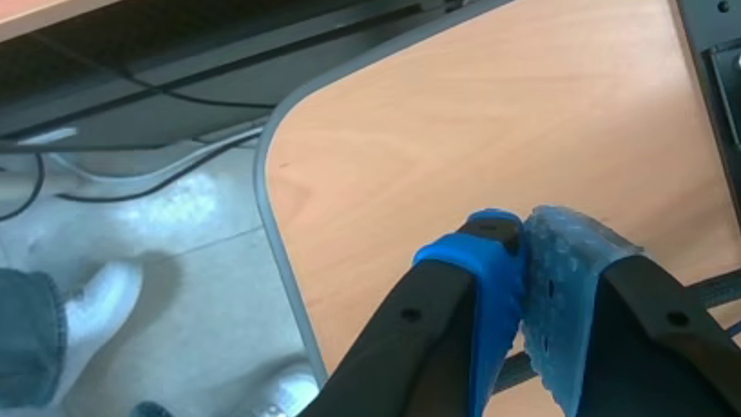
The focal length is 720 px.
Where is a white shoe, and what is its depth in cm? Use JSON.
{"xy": [100, 305], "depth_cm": 98.9}
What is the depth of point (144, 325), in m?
1.115
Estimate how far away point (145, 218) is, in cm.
109.9
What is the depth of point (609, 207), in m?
0.379
